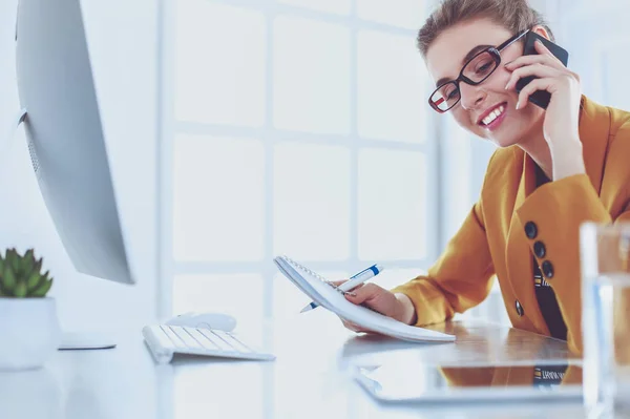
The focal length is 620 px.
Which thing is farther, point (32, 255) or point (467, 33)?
point (467, 33)

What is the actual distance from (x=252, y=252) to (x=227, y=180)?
29cm

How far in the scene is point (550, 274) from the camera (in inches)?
34.2

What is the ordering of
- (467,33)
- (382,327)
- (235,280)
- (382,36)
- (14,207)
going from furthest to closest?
(382,36) → (235,280) → (14,207) → (467,33) → (382,327)

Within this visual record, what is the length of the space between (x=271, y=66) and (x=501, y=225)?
1.43 meters

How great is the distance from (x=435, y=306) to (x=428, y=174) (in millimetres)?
1657

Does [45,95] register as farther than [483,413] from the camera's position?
Yes

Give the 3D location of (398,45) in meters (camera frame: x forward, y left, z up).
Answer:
(2.79, -0.38, 0.74)

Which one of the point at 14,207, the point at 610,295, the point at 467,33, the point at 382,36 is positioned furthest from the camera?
the point at 382,36

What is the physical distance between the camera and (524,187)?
46.8 inches

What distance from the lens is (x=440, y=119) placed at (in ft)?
9.39

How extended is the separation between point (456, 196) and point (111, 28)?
1599 millimetres

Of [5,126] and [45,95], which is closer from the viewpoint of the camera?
[45,95]

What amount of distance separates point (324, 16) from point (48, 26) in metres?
1.98

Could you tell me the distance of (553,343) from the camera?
0.94 metres

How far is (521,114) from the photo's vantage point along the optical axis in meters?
1.17

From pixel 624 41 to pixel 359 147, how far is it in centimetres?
116

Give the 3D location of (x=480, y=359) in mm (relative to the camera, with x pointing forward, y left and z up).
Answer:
(761, -204, -185)

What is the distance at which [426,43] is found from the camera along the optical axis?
1261 mm

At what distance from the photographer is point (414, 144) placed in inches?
111

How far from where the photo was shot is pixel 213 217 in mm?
2273

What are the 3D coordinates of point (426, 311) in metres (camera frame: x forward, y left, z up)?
(1.21, -0.22, -0.20)

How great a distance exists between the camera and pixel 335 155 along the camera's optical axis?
8.50ft
